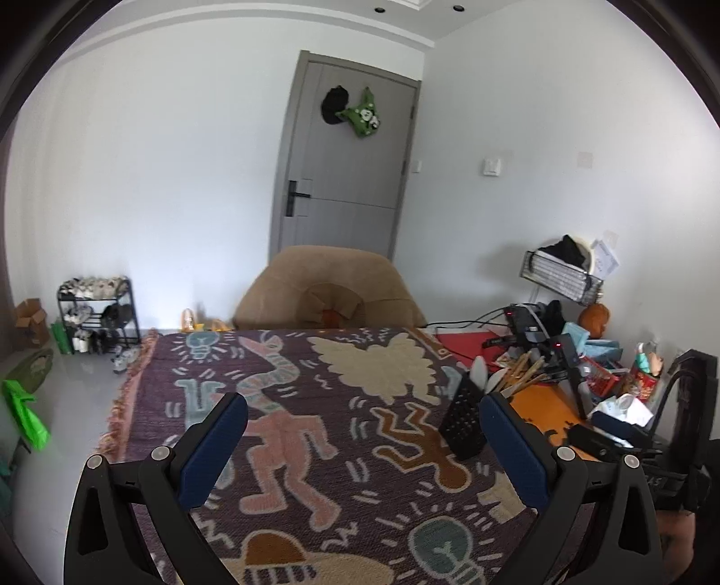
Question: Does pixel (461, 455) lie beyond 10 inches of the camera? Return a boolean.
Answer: true

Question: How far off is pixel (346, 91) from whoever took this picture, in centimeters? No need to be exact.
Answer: 134 centimeters

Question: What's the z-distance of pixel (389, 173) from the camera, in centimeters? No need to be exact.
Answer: 174 centimeters

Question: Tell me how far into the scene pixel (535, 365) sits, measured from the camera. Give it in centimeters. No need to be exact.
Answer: 30 centimeters

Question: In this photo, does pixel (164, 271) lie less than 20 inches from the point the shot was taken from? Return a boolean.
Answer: false

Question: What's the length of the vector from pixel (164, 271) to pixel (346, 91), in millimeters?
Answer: 1655 millimeters

